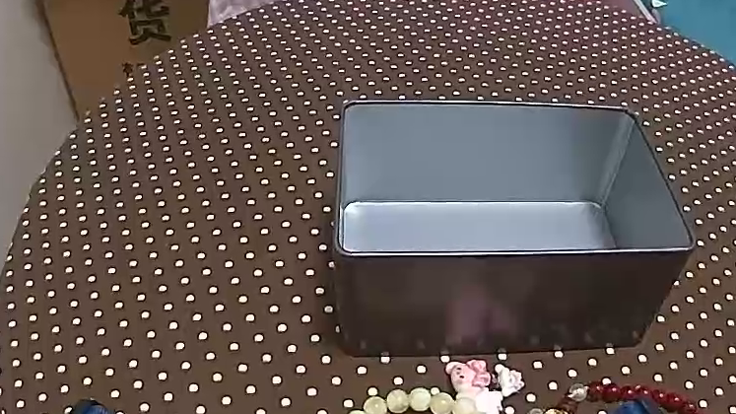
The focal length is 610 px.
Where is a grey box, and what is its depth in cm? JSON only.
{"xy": [485, 224], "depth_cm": 32.0}
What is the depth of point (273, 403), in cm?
25.3
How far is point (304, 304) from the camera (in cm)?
28.8
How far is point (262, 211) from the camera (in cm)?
33.0
